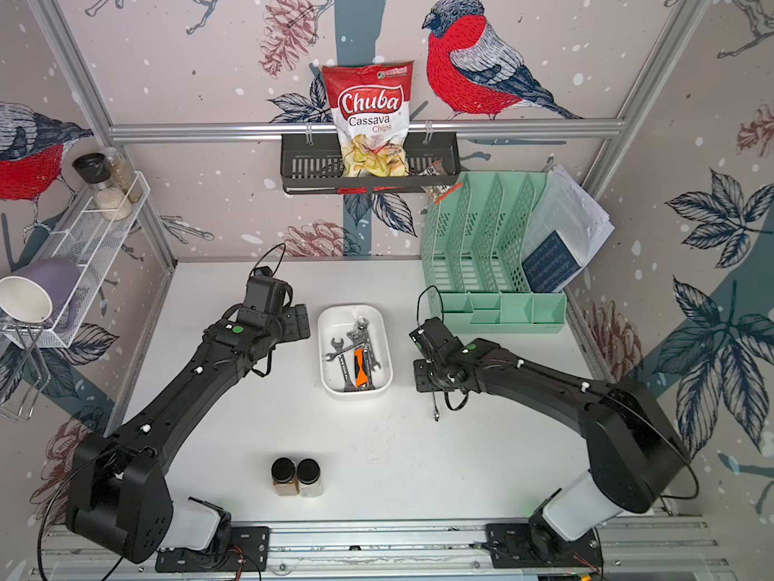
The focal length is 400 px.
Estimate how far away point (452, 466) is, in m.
0.846
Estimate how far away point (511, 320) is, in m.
1.037
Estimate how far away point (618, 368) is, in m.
1.012
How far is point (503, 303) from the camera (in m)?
1.031
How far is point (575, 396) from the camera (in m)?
0.500
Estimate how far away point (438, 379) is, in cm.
74.1
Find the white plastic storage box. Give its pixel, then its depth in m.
(355, 344), 1.025 m
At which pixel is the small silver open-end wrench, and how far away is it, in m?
(332, 356), 1.005 m
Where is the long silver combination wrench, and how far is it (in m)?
(348, 388), 0.962 m
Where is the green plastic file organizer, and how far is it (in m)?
(474, 281), 1.179 m
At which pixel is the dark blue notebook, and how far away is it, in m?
(552, 262), 1.040 m
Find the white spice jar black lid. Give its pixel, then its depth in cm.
(309, 476), 73.2 cm
